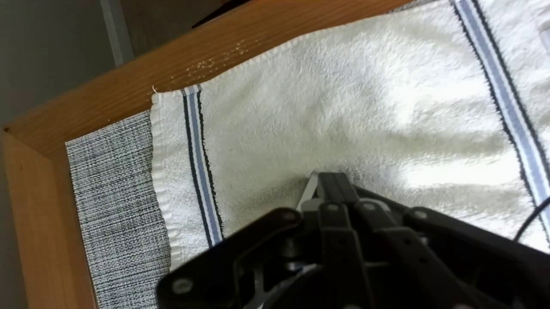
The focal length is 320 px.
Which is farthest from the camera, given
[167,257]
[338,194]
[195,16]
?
[195,16]

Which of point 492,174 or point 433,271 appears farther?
point 492,174

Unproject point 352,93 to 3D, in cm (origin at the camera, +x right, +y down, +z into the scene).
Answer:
(5.5, -4.6, 23.1)

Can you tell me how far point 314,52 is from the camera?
238 millimetres

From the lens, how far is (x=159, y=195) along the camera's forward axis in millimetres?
270

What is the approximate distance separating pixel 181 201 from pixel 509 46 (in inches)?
10.45

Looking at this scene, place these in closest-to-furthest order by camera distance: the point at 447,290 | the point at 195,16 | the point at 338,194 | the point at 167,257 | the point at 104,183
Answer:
the point at 447,290, the point at 338,194, the point at 167,257, the point at 104,183, the point at 195,16

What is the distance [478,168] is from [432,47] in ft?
0.289

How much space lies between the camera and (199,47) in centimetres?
27.9

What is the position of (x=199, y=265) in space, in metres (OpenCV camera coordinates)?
(-0.023, 0.033, 0.094)

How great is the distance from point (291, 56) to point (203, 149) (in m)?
0.104

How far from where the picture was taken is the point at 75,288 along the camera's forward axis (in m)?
0.293

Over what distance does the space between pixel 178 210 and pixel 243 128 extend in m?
0.089

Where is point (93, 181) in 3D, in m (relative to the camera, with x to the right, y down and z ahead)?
(-0.173, 0.024, 0.296)

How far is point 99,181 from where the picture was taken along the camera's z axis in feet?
0.965

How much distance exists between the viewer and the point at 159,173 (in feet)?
0.887

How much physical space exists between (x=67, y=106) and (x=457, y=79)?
0.345 meters

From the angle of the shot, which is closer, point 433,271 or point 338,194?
point 433,271

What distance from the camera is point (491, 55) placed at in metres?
0.212

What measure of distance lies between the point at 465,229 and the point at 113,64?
1064 mm

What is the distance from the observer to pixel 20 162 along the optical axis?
32.3cm

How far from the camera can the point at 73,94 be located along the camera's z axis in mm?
312

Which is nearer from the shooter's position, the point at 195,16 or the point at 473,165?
the point at 473,165
